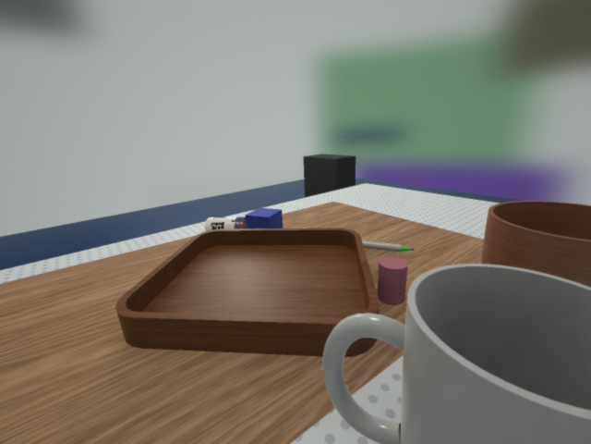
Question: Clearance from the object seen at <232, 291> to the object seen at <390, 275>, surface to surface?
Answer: 0.008 m

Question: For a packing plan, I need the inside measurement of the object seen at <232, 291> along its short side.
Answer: 0.187 m

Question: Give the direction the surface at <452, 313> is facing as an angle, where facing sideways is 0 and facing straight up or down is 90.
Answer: 1°

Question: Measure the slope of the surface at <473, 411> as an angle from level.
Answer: 90°

